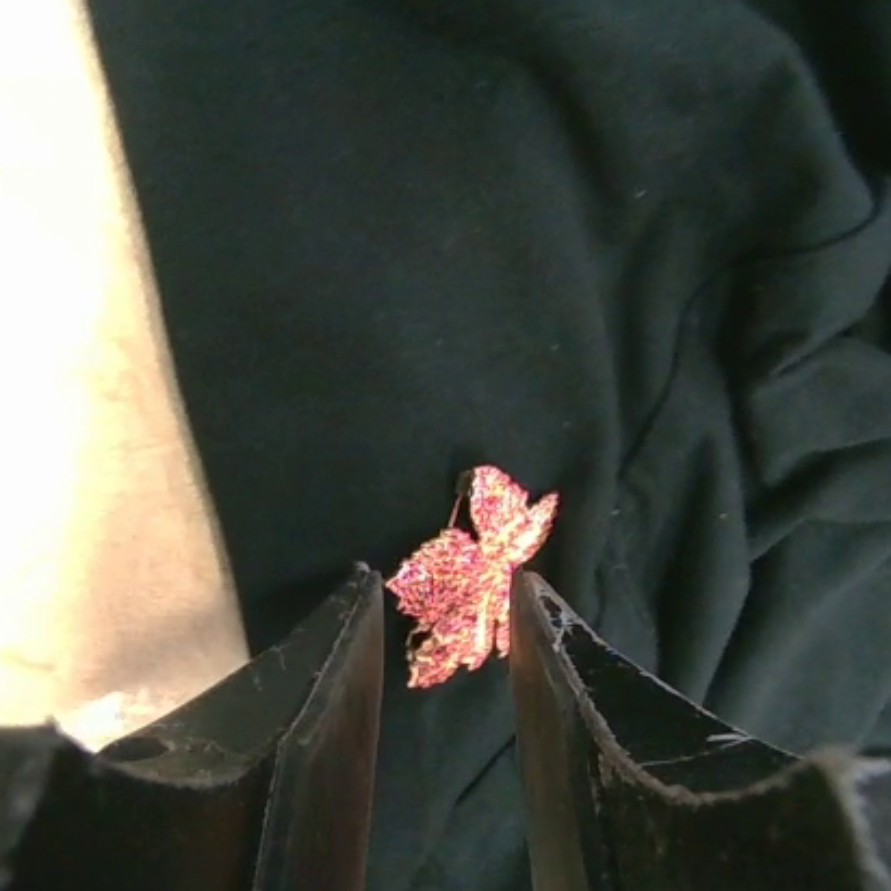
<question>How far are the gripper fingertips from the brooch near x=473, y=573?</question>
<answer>About 1 centimetre straight-line.</answer>
